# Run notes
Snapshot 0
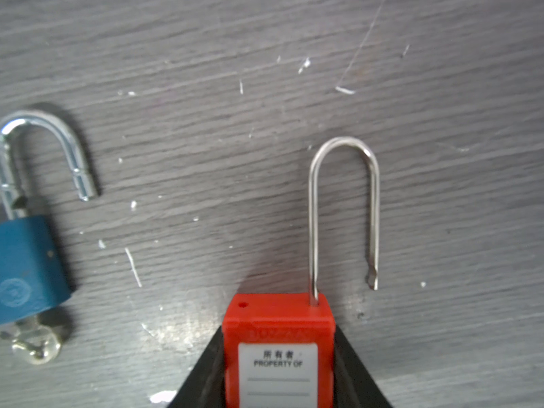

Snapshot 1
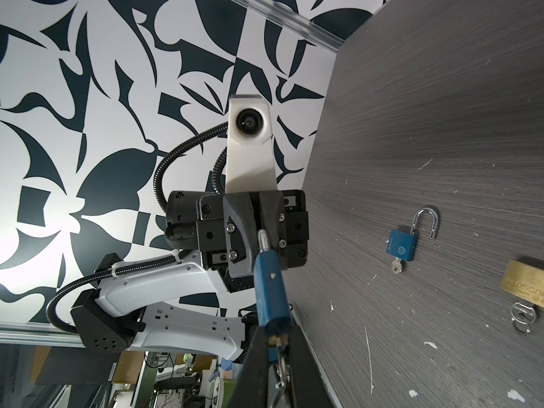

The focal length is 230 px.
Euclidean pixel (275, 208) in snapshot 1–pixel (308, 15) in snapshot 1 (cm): 74.2
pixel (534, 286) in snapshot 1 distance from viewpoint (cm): 18.0
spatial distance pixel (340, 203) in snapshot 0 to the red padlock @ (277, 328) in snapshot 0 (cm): 5.0
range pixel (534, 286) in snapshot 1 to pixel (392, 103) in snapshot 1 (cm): 32.7
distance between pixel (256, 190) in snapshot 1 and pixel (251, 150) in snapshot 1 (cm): 3.5
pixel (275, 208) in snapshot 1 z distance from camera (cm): 16.9
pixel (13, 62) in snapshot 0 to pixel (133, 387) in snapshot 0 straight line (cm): 13.6
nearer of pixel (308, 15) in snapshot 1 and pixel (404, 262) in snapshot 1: pixel (404, 262) in snapshot 1
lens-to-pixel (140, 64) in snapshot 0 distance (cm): 9.2
